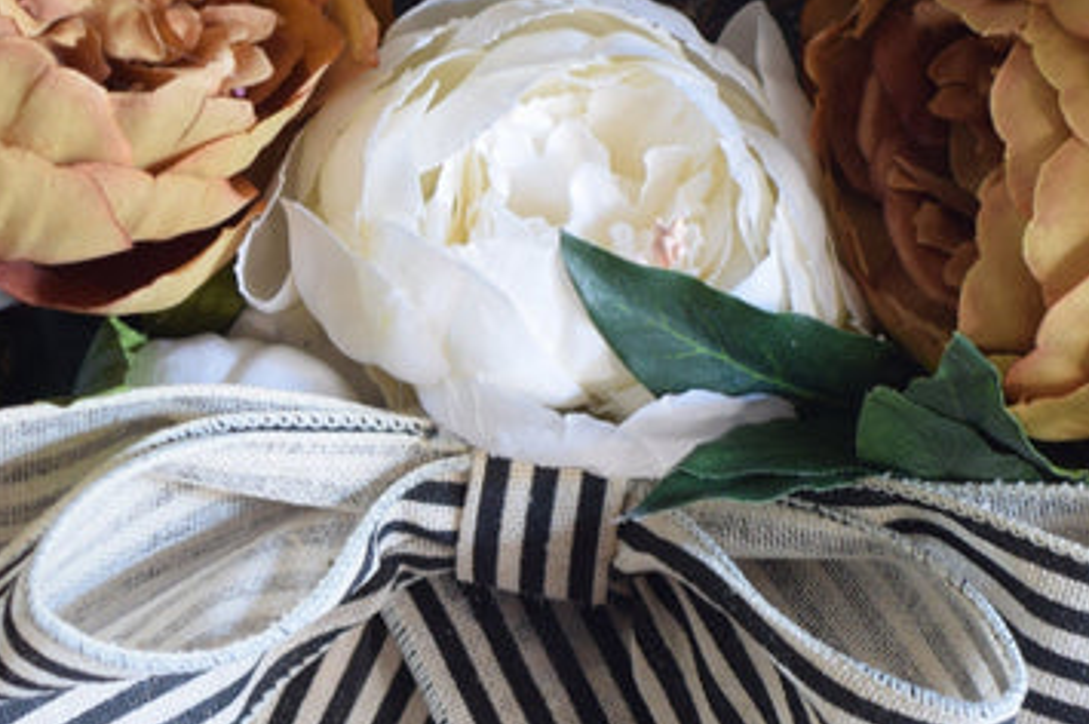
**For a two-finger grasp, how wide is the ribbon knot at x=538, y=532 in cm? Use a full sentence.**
The ribbon knot at x=538, y=532 measures 2.5cm across.

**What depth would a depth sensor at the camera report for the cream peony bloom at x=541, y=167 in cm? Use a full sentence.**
From where the picture was taken, the cream peony bloom at x=541, y=167 is about 45.3cm away.

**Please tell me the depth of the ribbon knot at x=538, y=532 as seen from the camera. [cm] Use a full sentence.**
The z-distance from the camera to the ribbon knot at x=538, y=532 is 46.3cm.

